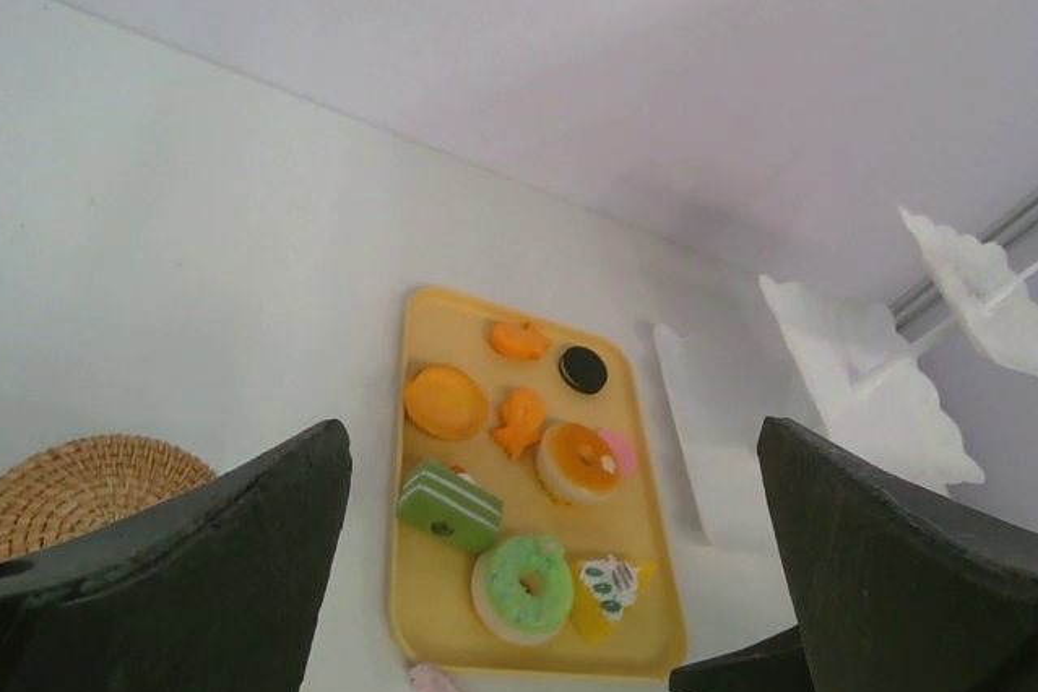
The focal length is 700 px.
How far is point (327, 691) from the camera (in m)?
0.374
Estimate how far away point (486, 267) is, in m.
0.659
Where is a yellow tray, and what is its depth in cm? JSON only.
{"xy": [445, 637], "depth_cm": 42.3}
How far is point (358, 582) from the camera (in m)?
0.418
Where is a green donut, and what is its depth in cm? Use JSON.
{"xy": [527, 575], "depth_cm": 45.8}
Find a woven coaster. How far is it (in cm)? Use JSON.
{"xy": [86, 483], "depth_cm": 28.9}
